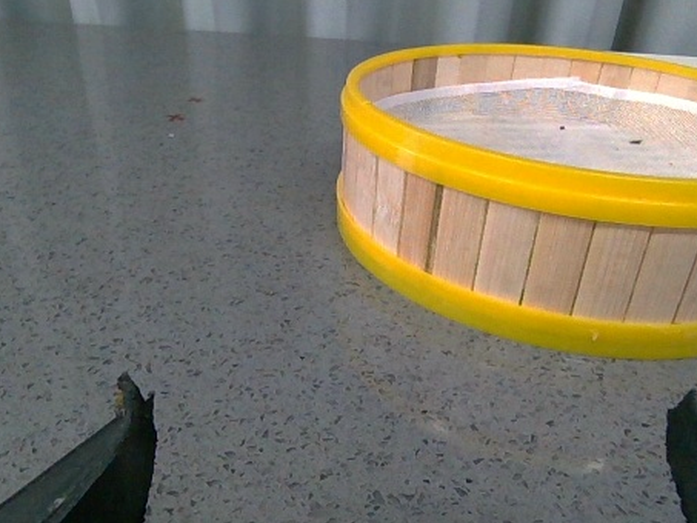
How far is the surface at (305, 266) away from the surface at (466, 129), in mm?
Somewhere around 145 millimeters.
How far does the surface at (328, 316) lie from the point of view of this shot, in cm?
About 23.6 centimeters from the camera.
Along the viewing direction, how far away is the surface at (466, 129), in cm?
It's about 35.5 centimeters away.
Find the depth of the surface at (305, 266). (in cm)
Looks like 26.8 centimeters.
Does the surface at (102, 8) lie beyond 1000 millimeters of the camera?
No.
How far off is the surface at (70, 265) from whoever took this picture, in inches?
Close to 10.3 inches.
